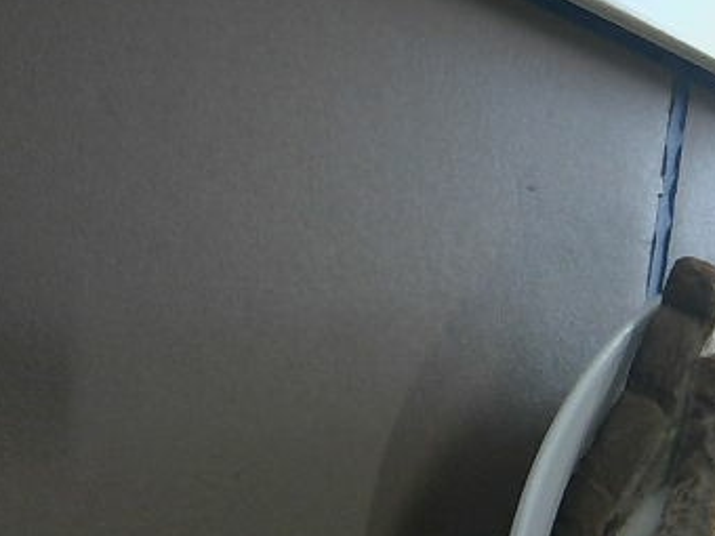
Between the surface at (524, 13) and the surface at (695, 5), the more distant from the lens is the surface at (695, 5).
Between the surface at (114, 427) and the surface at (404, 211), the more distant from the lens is the surface at (404, 211).
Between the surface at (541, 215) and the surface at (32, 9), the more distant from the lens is the surface at (541, 215).
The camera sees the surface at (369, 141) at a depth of 244 millimeters.
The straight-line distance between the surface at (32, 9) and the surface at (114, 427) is 85 millimeters.
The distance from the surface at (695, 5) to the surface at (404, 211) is 149 millimeters.
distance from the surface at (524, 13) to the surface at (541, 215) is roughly 58 millimeters
